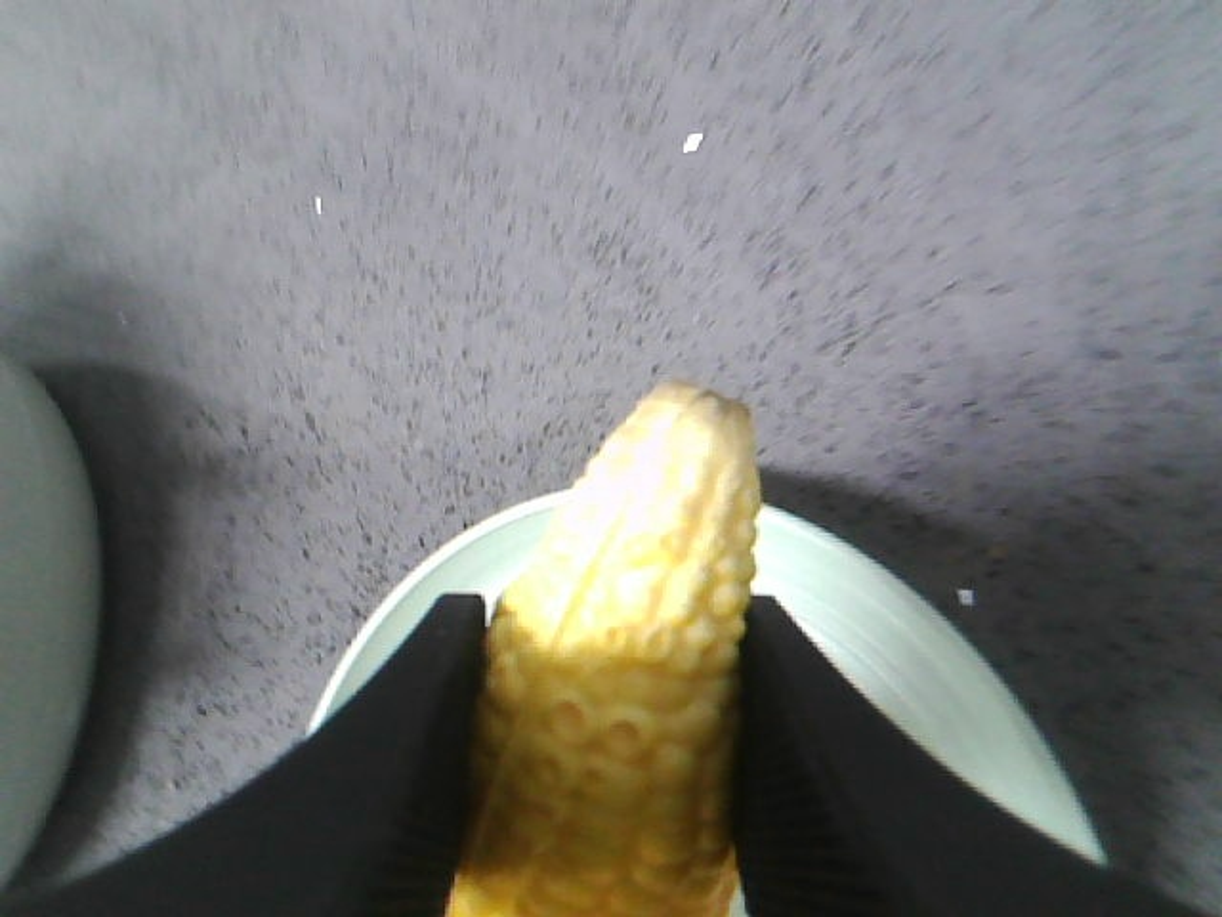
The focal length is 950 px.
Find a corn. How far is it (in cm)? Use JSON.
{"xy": [608, 715], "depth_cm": 9.0}
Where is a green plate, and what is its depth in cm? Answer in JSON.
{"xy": [871, 625], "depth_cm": 19.1}
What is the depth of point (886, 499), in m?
0.219
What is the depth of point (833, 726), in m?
0.084
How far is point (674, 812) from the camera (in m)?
0.072
